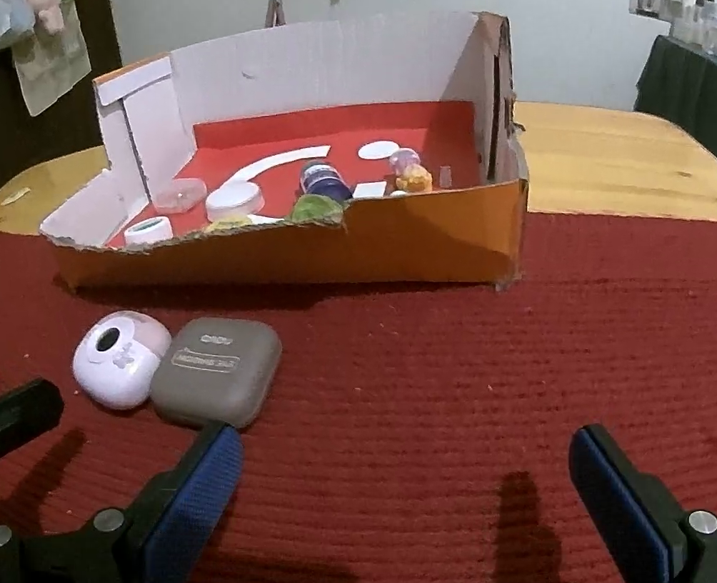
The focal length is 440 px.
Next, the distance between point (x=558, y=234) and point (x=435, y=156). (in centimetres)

Roughly 12.4 centimetres in a straight line.

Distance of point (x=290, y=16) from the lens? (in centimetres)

Approximately 119.0 centimetres.

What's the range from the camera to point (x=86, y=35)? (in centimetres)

115.0 centimetres, roughly.

